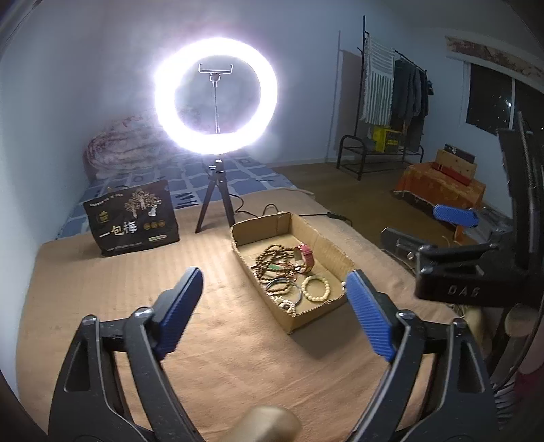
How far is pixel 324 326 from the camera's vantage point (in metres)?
0.320

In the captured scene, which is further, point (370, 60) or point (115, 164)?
point (370, 60)

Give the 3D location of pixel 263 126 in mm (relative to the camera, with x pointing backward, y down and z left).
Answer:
(-443, -198, 21)

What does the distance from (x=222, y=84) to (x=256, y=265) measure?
392 millimetres

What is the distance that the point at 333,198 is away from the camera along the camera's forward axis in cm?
152.1

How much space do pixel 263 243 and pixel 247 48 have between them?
446 mm

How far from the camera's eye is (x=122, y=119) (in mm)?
823

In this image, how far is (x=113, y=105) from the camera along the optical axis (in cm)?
100.5

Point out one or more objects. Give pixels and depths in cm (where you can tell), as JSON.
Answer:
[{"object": "tan bed cover", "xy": [112, 282], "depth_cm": 34.9}, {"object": "window", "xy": [493, 102]}]

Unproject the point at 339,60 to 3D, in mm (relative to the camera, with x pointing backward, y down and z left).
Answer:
(-1713, -1646, -714)

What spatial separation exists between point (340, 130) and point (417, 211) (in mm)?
1277

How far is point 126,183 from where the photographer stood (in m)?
0.837

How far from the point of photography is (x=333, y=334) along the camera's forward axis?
30.5cm

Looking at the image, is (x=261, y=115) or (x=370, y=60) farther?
(x=370, y=60)

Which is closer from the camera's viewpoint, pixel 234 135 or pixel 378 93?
pixel 234 135

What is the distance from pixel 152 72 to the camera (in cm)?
104.4

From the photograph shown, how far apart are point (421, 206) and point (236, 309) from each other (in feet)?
5.482

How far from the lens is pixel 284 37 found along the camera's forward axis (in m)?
1.396
